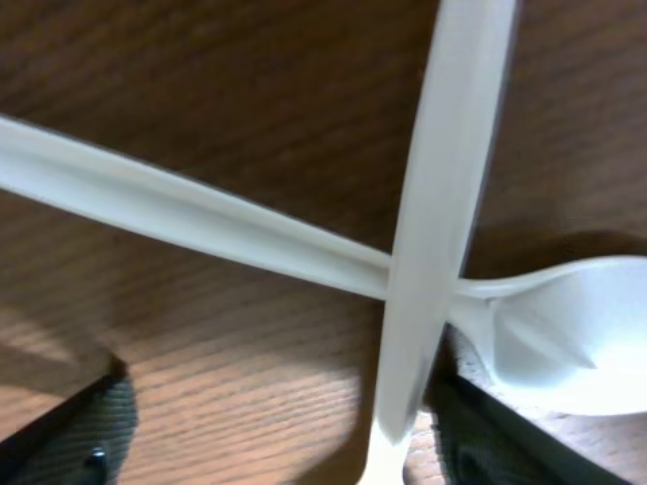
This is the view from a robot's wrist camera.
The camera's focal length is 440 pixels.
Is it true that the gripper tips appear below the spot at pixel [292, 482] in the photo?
No.
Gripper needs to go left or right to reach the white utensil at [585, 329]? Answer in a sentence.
For alignment with the white utensil at [585, 329], the direction of travel is right.
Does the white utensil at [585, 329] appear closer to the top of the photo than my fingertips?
Yes.
